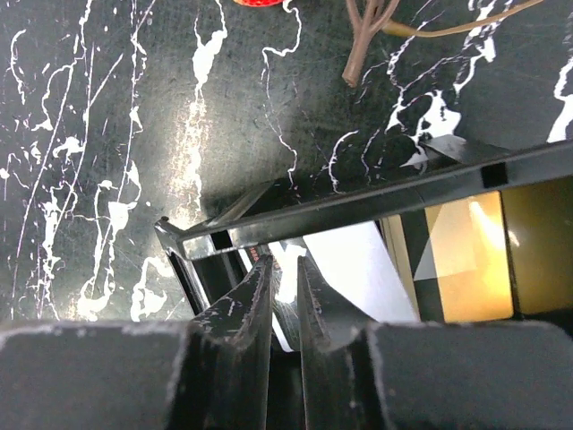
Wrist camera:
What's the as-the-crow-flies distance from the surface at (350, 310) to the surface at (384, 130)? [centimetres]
11.7

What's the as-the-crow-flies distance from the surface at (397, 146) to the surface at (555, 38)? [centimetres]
8.0

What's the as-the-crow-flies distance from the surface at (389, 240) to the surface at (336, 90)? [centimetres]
8.0

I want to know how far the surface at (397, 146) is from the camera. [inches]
7.0

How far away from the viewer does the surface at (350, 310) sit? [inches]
3.4

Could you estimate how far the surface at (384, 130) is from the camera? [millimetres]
177

